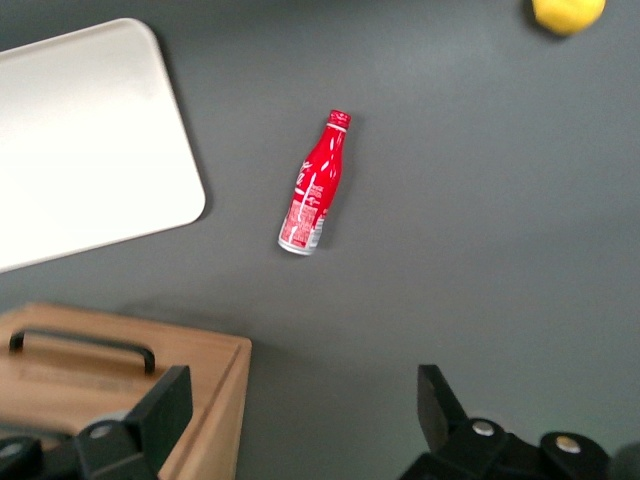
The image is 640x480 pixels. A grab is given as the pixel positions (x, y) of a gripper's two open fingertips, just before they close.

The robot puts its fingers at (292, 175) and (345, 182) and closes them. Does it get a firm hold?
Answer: Yes

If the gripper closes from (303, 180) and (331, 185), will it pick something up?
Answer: No

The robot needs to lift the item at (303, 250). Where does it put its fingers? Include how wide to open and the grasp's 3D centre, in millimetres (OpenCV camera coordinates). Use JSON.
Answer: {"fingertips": [[292, 174], [343, 191]], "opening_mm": 73, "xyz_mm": [-9, -78, 521]}

